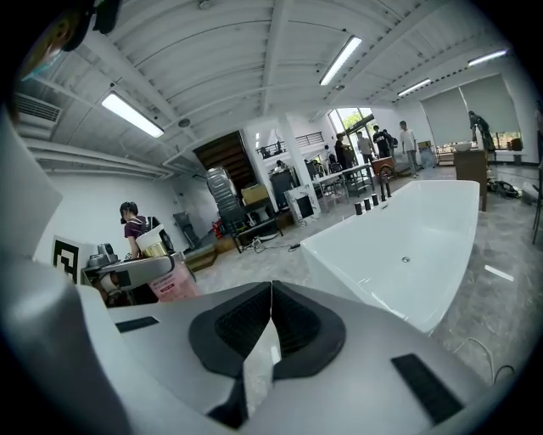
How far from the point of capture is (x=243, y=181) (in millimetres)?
4044

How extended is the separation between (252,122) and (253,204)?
1947 mm

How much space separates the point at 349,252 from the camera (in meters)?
0.725

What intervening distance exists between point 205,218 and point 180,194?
140.0 centimetres

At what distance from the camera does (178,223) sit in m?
2.955

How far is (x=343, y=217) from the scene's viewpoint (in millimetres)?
2264

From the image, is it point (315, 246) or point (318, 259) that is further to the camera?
point (315, 246)

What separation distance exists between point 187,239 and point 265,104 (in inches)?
146.84

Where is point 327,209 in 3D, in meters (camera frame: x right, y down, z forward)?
(1.230, -0.215, 2.786)

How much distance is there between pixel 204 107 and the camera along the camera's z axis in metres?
1.581

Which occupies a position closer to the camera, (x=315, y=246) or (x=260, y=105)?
(x=315, y=246)

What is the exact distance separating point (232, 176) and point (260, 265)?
10.386 ft

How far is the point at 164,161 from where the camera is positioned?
240.0 cm

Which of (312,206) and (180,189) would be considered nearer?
(312,206)

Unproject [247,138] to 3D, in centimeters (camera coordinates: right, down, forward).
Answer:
(-62.3, -197.2, 280.6)

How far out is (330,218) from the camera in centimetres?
243.8

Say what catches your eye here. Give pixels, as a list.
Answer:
- bottle (173, 285)
- bathtub (400, 255)

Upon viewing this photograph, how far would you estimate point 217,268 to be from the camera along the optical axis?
7.306 ft
